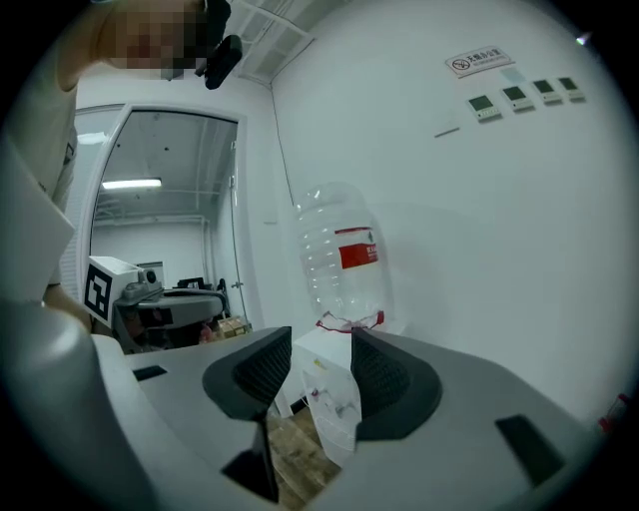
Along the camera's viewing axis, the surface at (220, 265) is 359.1 cm out.
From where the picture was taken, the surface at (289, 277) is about 99.0 cm away.
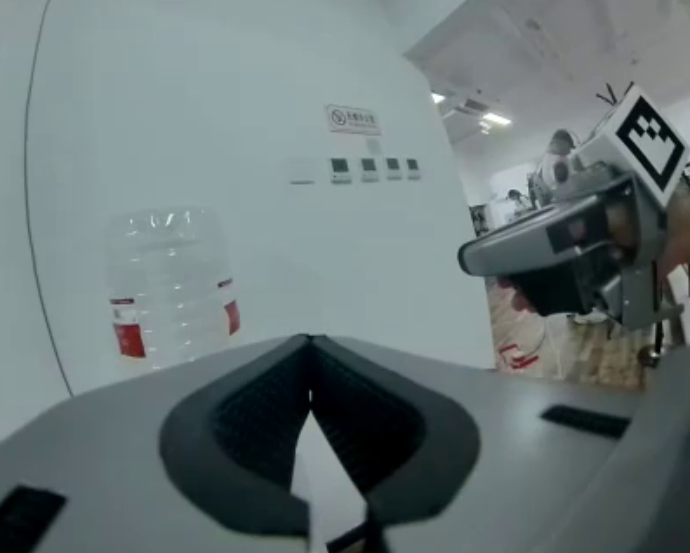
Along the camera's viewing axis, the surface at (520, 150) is 579.5 cm out.
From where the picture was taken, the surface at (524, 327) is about 261.8 cm away.
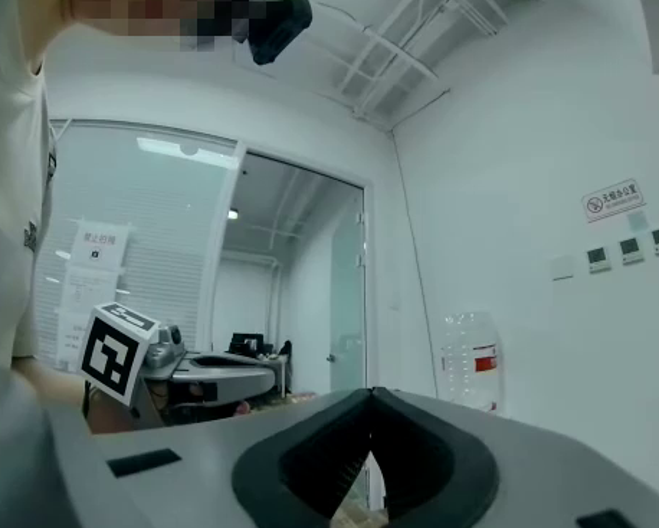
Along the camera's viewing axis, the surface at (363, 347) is 131.6 cm out.
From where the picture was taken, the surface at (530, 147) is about 75.7 cm away.
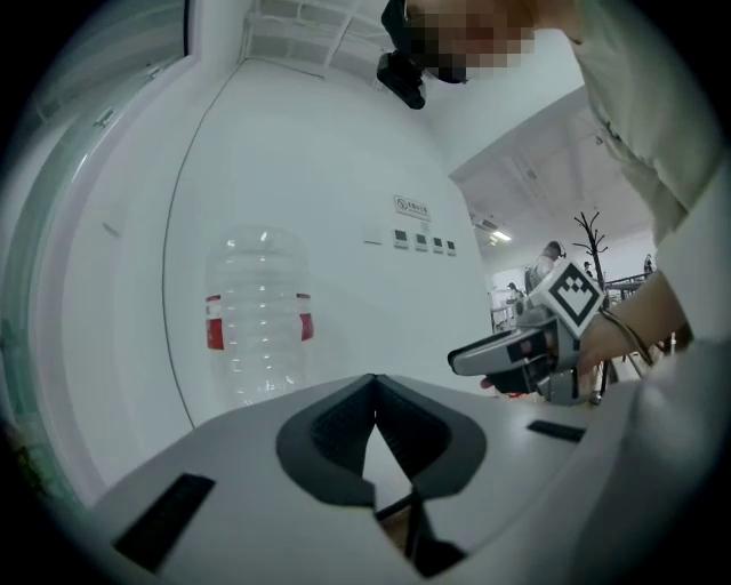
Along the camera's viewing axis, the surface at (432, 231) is 95.9 cm out.
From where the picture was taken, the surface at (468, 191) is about 325.4 cm away.
